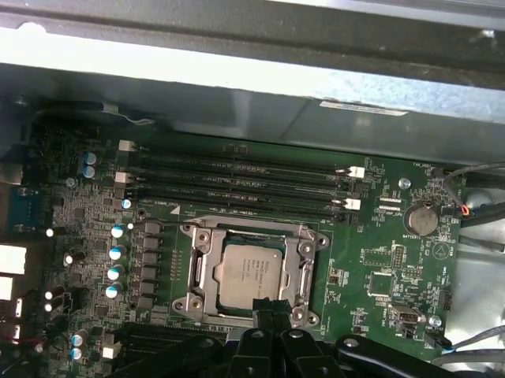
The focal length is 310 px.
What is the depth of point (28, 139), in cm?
18.0
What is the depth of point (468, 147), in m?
0.156
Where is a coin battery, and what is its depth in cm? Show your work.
Position in the image: (420, 219)
Endpoints: (408, 220), (438, 220)
Size in pixels = 438 − 408 = 30 px
True size ≈ 2.1 cm
Depth = focal length × true size ÷ size in pixels = 310 × 2.1 ÷ 30 = 21.7 cm
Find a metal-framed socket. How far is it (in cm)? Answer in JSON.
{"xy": [198, 272], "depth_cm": 21.4}
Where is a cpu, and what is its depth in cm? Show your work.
Position in the image: (246, 274)
Endpoints: (215, 273), (280, 281)
Size in pixels = √((280 − 215)² + (281 − 273)²) = 65 px
True size ≈ 4.5 cm
Depth = focal length × true size ÷ size in pixels = 310 × 4.5 ÷ 65 = 21.5 cm
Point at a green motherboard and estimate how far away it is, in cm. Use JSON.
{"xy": [379, 272], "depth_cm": 22.1}
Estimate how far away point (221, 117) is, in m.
0.173
